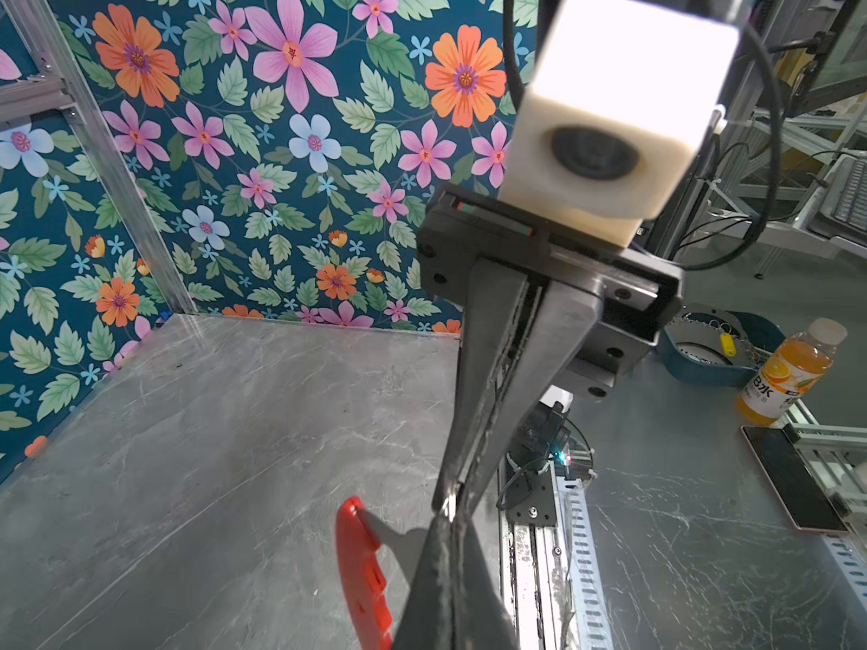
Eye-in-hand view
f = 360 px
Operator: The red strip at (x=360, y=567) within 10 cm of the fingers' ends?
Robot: yes
